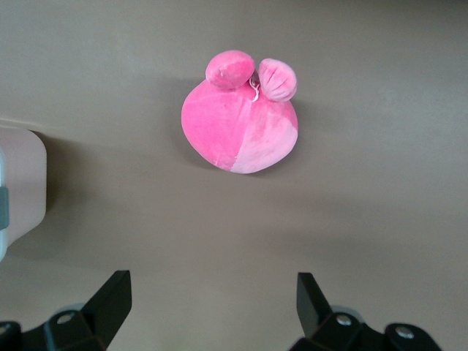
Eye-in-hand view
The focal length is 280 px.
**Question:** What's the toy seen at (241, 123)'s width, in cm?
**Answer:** ~18 cm

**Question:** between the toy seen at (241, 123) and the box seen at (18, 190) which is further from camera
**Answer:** the box

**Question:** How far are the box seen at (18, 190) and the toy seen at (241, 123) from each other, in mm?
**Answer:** ~366 mm

